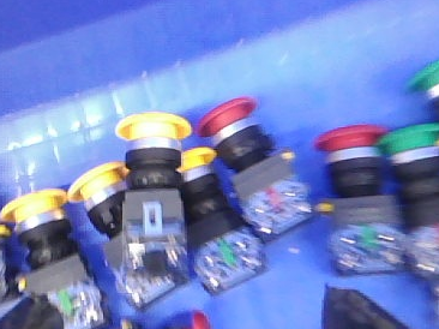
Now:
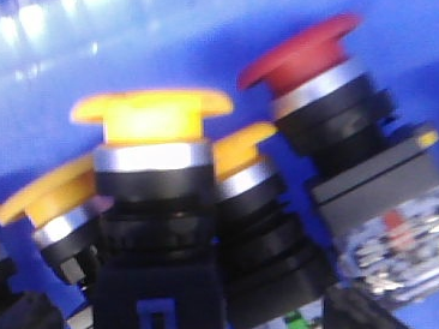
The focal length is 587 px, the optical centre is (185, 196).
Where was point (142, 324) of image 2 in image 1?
[145, 214]
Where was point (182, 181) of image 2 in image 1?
[166, 153]
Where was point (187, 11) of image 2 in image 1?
[172, 102]
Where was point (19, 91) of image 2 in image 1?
[78, 140]
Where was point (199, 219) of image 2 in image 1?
[174, 172]
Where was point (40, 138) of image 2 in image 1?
[88, 164]
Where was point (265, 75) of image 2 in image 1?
[209, 124]
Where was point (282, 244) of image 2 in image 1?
[215, 205]
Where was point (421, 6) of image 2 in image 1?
[291, 102]
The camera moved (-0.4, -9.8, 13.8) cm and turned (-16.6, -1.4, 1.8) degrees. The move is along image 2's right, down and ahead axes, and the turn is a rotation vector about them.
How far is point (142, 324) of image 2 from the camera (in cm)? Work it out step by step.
In image 1: (145, 214)
Lens distortion: small
Corrected for the turn = (145, 214) rotated by (16.6, 1.4, -1.8) degrees = (156, 42)
Shift in y = 42 − 324 = -282 px
Pixels from centre = 42 − 196 = -154 px
Depth = (focal length × move down − pixels from centre × move ahead) / shift = (587 × (-9.8) − (-154) × 13.8) / (-282) = (-5752.6 − (-2125.2)) / (-282) = -3627.4 / (-282) = 12.9 cm
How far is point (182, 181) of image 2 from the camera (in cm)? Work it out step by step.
In image 1: (166, 153)
Lens distortion: small
Corrected for the turn = (166, 153) rotated by (16.6, 1.4, -1.8) degrees = (175, -26)
Shift in y = -26 − 181 = -207 px
Pixels from centre = -26 − 196 = -222 px
Depth = (focal length × move down − pixels from centre × move ahead) / shift = (587 × (-9.8) − (-222) × 13.8) / (-207) = (-5752.6 − (-3063.6)) / (-207) = -2689 / (-207) = 13.0 cm
